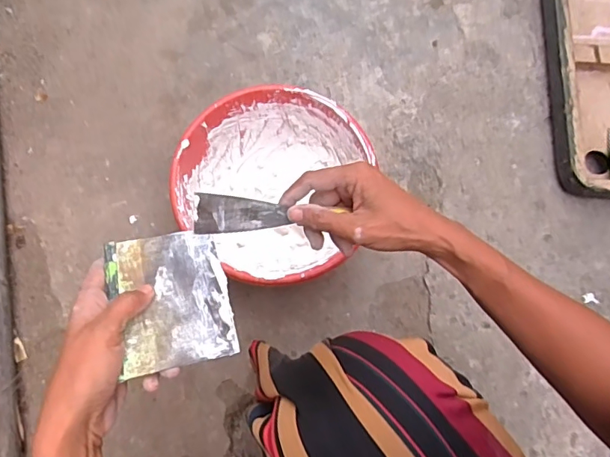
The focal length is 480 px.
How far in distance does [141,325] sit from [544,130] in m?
0.657

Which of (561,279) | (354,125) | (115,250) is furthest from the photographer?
(561,279)

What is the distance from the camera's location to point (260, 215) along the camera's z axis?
16.09 inches

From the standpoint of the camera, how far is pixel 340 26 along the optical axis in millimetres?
759

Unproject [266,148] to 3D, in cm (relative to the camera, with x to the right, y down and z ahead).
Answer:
(-5.8, -12.1, 70.5)

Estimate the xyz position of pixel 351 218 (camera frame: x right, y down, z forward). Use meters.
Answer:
(0.037, -0.009, 0.387)

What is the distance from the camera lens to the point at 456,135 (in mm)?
731

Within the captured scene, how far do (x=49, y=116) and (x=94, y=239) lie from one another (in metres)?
0.214

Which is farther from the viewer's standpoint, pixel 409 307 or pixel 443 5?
pixel 443 5

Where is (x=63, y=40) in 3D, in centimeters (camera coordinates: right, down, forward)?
(-38.7, -30.3, 72.2)

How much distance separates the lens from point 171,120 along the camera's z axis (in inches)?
27.88

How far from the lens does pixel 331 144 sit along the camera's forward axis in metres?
0.677

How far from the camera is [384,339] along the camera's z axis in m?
0.324

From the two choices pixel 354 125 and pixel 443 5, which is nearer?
pixel 354 125

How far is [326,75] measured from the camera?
73.8cm

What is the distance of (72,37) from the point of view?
0.724 meters

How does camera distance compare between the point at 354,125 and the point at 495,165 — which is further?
the point at 495,165

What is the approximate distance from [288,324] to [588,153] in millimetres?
492

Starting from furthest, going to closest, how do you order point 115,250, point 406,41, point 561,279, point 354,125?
point 406,41 > point 561,279 > point 354,125 > point 115,250

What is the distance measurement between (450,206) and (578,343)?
0.352 metres

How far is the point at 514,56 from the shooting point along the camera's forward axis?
770 millimetres

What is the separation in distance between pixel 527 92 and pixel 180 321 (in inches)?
25.84

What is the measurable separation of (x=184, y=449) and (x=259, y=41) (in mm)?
603
